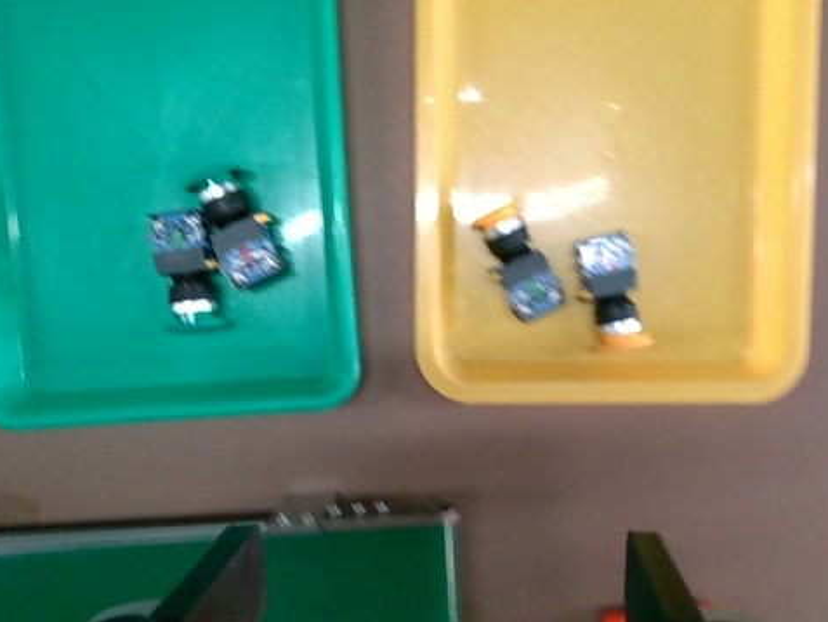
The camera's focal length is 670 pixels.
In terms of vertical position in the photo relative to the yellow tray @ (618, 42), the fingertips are further down.
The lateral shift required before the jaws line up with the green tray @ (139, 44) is 0.226 m left.
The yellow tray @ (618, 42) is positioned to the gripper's right.
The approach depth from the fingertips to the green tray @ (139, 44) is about 0.315 m.
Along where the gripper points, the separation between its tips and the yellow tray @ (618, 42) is 0.326 m.
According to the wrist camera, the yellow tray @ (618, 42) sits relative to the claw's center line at 0.207 m up.
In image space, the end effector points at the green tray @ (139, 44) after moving up.
